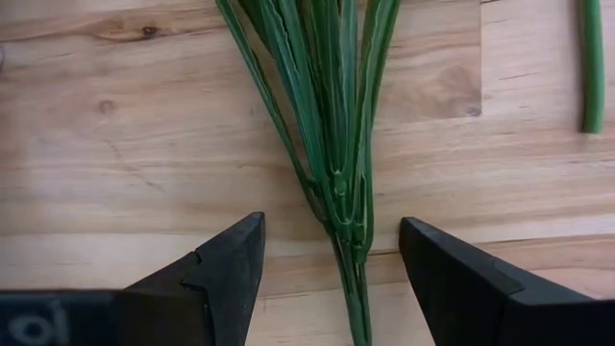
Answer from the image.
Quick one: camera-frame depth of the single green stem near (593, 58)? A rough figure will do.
10 cm from the camera.
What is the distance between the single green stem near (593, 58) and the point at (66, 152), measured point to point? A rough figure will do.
Around 18 cm.
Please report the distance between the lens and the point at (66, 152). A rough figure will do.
Somewhere near 11 cm.
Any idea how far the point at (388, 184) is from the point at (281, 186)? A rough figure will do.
~4 cm
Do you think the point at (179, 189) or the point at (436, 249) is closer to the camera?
That would be the point at (436, 249).
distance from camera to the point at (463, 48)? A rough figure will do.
Around 10 cm.
